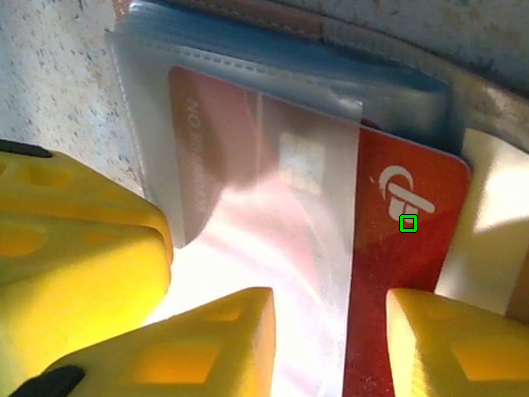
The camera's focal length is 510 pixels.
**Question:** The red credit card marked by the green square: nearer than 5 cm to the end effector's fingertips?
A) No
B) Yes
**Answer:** B

